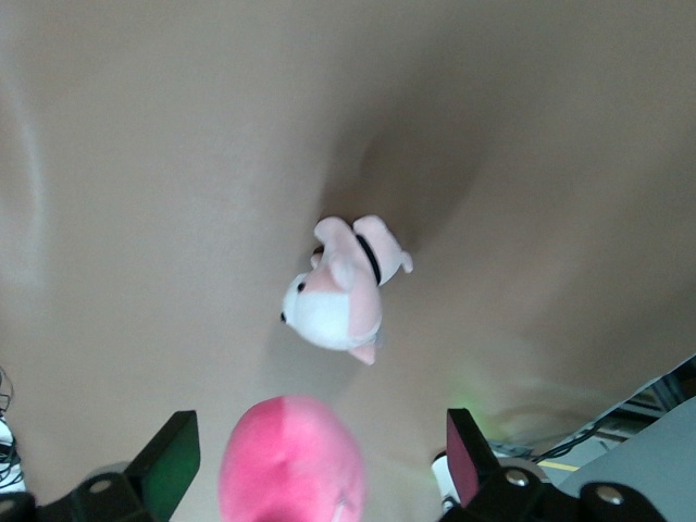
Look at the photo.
To touch the toy at pixel (290, 462), the robot must shift its gripper 25 millimeters left, 74 millimeters down and 87 millimeters forward.
Straight-line range from the fingertips to the puppy at pixel (342, 293): 291 millimeters.
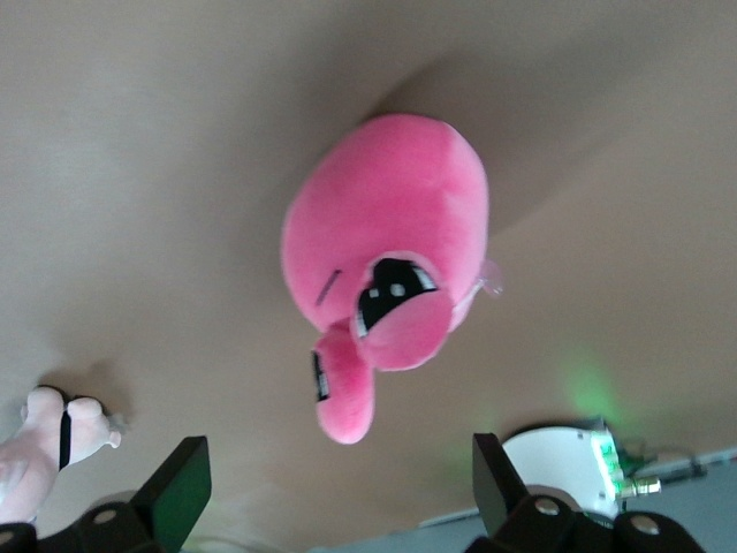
To touch the toy at pixel (387, 252), the robot must shift its gripper 20 millimeters right, 64 millimeters up and 88 millimeters forward.
